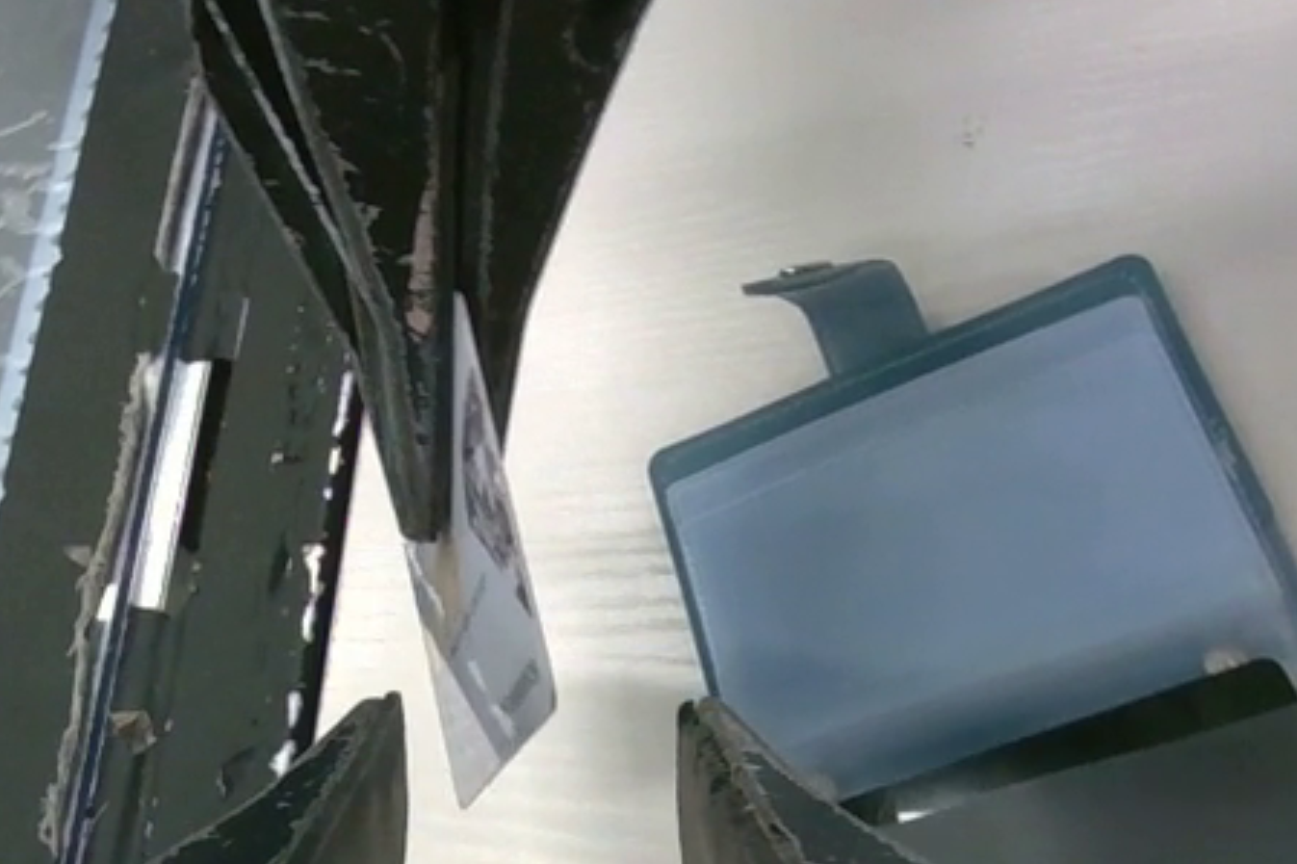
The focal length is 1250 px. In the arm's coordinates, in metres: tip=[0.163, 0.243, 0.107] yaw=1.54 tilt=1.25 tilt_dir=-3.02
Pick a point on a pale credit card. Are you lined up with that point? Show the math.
Pale credit card: pixel (478, 602)
Where the gripper would land, going straight down: (760, 824)
Error right in the picture ≈ -0.017 m
Error up in the picture ≈ 0.021 m
Picture right, in the arm's axes = (cos(yaw), sin(yaw)) = (cos(1.54), sin(1.54)) = (0.031, 1.000)
Picture up, in the arm's axes = (-sin(yaw), cos(yaw)) = (-1.000, 0.031)
Move = error right × picture right + error up × picture up = -0.017 × (0.031, 1.000) + 0.021 × (-1.000, 0.031) = (-0.022, -0.016) m
New position = tip + move = (0.163, 0.243) + (-0.022, -0.016) = (0.141, 0.227) m
Length of the move = √((-0.022)² + (-0.016)²) = 0.027 m
Lined up (within 0.02 m)? 0.027 ≥ 0.02, so no
